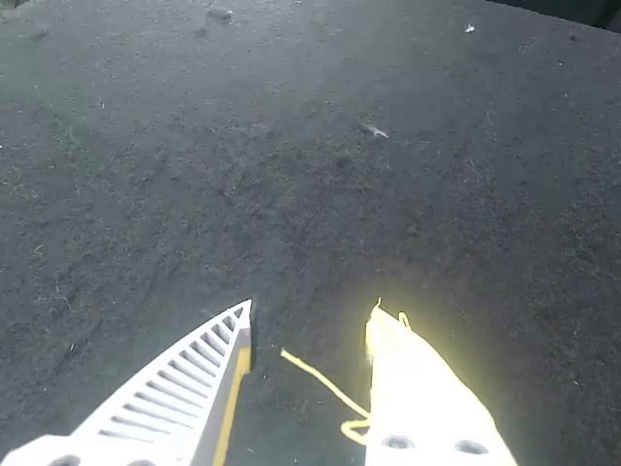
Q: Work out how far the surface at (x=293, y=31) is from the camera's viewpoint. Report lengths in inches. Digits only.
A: 13.6
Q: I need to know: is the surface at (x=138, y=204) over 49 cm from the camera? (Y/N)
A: N
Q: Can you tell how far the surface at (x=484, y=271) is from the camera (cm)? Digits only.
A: 22.2
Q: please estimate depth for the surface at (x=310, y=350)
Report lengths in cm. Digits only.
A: 19.8
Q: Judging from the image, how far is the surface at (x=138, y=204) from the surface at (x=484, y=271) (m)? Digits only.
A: 0.187
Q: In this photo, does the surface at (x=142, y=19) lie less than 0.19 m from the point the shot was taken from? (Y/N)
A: N
